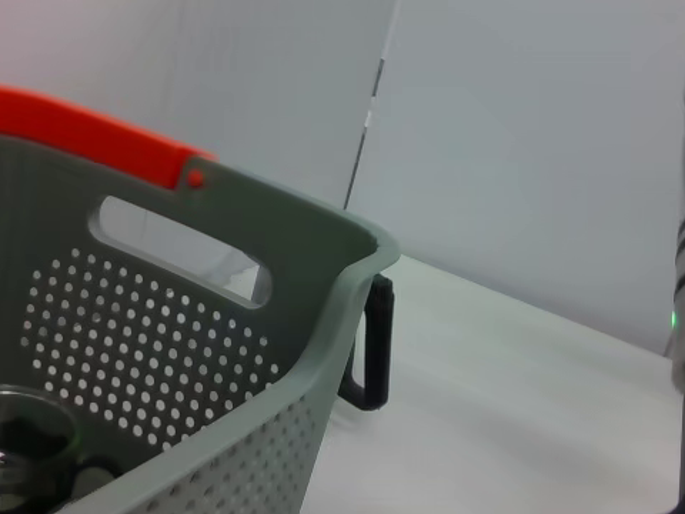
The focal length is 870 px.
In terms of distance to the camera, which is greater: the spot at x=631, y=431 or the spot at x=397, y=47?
the spot at x=397, y=47
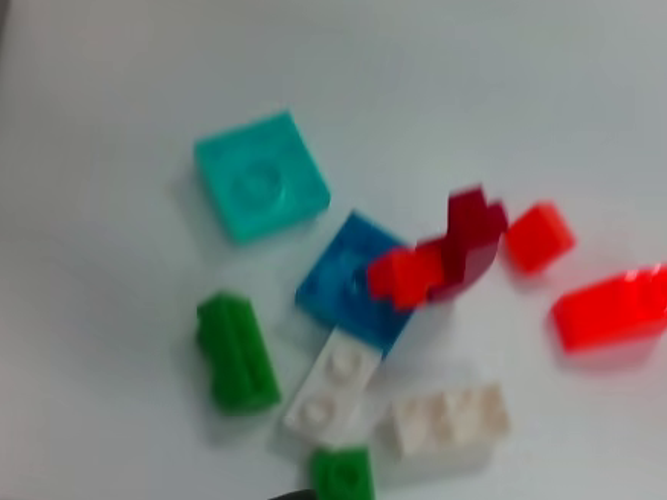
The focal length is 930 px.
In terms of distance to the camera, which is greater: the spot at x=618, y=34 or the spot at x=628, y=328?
the spot at x=618, y=34
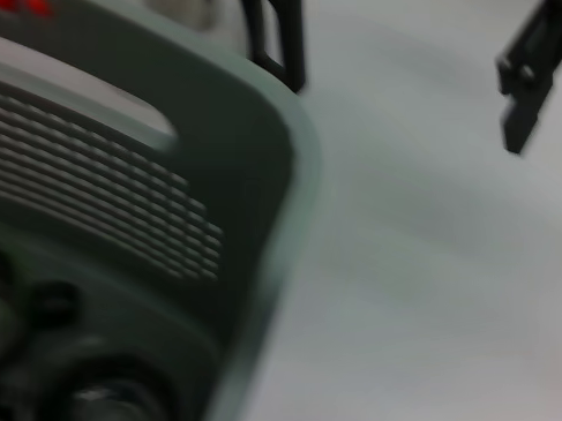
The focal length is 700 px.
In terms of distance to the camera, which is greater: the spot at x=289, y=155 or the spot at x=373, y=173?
the spot at x=373, y=173
